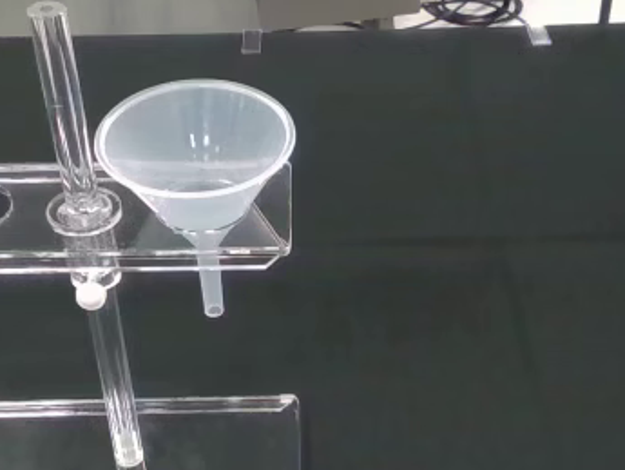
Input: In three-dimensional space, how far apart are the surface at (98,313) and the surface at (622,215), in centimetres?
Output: 44.4
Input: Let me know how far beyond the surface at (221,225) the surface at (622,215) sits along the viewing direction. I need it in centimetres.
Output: 32.9
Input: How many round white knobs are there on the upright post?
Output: One
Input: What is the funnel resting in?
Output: A clear plastic shelf
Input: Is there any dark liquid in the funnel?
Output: No
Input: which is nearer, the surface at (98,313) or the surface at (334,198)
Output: surface at (98,313)
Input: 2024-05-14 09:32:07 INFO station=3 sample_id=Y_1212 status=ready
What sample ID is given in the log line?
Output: Y_1212
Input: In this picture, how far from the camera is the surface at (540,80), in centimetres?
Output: 100.0
